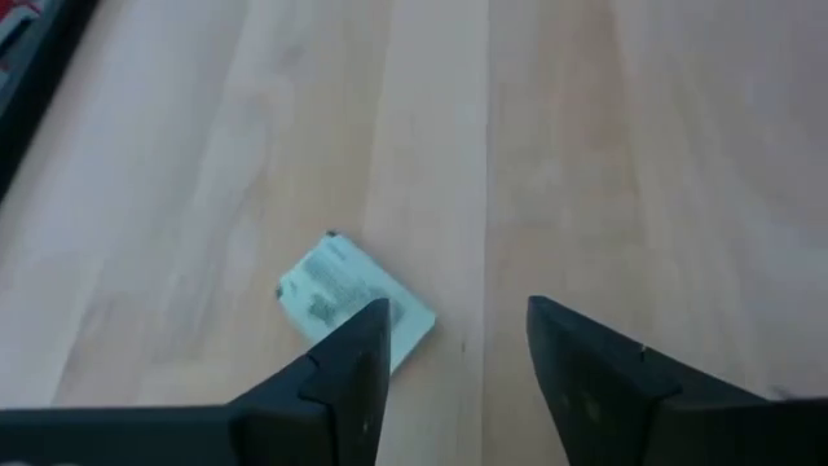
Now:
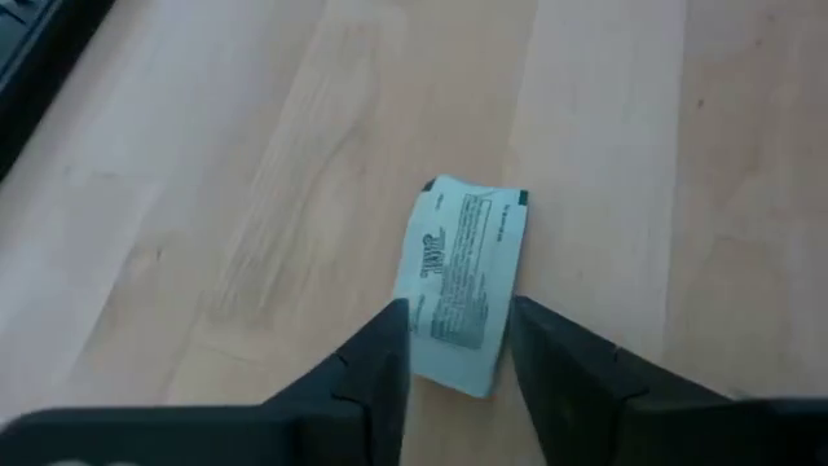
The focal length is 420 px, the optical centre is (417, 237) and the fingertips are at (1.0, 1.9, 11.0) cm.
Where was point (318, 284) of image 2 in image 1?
[237, 313]
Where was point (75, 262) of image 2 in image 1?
[37, 331]
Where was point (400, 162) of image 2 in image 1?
[290, 210]
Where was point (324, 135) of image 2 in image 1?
[229, 196]
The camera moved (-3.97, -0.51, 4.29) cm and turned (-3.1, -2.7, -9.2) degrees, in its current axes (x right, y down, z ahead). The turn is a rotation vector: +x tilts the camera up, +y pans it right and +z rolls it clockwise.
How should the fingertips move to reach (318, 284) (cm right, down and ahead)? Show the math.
In image 1: (237, 313)
Lens distortion: small
Without the rotation = (237, 313) rotated by (3.1, 2.7, 9.2) degrees = (253, 261)
Parallax in x = 253 − 318 = -65 px
Pixels from centre = 253 − 417 = -164 px
Depth = (focal length × move right − pixels from centre × move ahead) ÷ parallax = (420 × (-3.97) − (-164) × 4.29) ÷ (-65) = (-1667.4 − (-703.56)) ÷ (-65) = -963.84 ÷ (-65) = 14.8 cm
Right of the camera = (x − centre x) × depth ÷ focal length = (318 − 417) × 14.8 ÷ 420 = -3.5 cm
Down from the camera = (y − centre y) × depth ÷ focal length = (284 − 237) × 14.8 ÷ 420 = 1.7 cm
Offset = (right, down, depth) − fingertips = (-3.5, 1.7, 14.8) − (1.0, 1.9, 11.0) = (-4.5, -0.2, 3.8) cm
Would the fingertips close on that exact spot? no
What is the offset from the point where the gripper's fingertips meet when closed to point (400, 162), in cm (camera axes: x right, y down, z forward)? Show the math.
In image 1: (290, 210)
Lens distortion: small
Without the rotation = (290, 210) rotated by (3.1, 2.7, 9.2) degrees = (318, 169)
Parallax in x = 318 − 400 = -82 px
Pixels from centre = 318 − 417 = -99 px
Depth = (focal length × move right − pixels from centre × move ahead) ÷ parallax = (420 × (-3.97) − (-99) × 4.29) ÷ (-82) = (-1667.4 − (-424.71)) ÷ (-82) = -1242.69 ÷ (-82) = 15.2 cm
Right of the camera = (x − centre x) × depth ÷ focal length = (400 − 417) × 15.2 ÷ 420 = -0.6 cm
Down from the camera = (y − centre y) × depth ÷ focal length = (162 − 237) × 15.2 ÷ 420 = -2.7 cm
Offset = (right, down, depth) − fingertips = (-0.6, -2.7, 15.2) − (1.0, 1.9, 11.0) = (-1.6, -4.6, 4.2) cm
Would the fingertips close on that exact spot? no
